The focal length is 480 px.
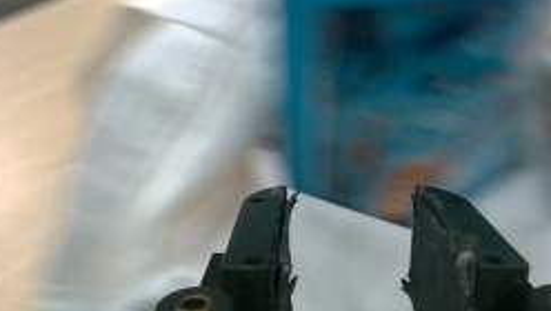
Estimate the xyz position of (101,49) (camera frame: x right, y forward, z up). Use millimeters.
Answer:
(-133, 389, 80)

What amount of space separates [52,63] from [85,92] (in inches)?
2.01

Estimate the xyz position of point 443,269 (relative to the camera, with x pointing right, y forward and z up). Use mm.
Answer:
(30, 82, -20)

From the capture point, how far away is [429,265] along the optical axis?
9.0 centimetres

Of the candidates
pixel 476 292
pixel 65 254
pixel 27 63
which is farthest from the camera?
pixel 27 63

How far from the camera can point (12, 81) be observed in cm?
36.3

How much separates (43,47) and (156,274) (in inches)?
9.84

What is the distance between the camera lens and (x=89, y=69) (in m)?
0.37

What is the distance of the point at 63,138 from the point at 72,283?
115 mm

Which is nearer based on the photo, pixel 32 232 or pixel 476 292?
pixel 476 292

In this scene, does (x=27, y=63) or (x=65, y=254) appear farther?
(x=27, y=63)

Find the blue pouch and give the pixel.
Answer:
[421,47]

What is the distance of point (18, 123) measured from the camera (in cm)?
32.8

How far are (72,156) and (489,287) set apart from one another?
27.9cm

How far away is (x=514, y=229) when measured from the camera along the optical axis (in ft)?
0.77

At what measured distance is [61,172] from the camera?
29.3cm

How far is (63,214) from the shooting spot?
268 millimetres

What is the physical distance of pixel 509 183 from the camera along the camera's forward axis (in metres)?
0.25
